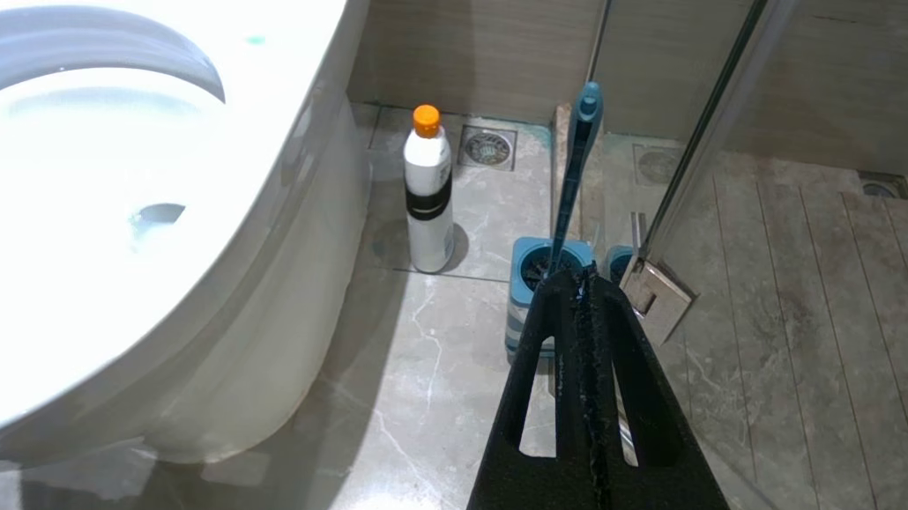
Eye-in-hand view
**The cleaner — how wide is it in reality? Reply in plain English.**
The real-world width of the cleaner is close to 6.2 cm.

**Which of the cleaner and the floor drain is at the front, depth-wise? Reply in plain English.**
Between the cleaner and the floor drain, the one closer to the camera is the cleaner.

